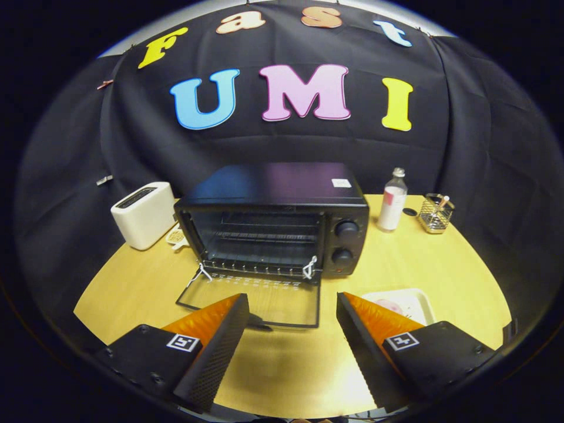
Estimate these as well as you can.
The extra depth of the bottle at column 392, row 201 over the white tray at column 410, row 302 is 186 millimetres.
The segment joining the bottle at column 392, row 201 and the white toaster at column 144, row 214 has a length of 690 millimetres.
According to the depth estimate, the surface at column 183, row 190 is 840 millimetres from the camera.
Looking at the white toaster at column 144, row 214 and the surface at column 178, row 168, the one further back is the surface at column 178, row 168.
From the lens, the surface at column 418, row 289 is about 273 millimetres away.
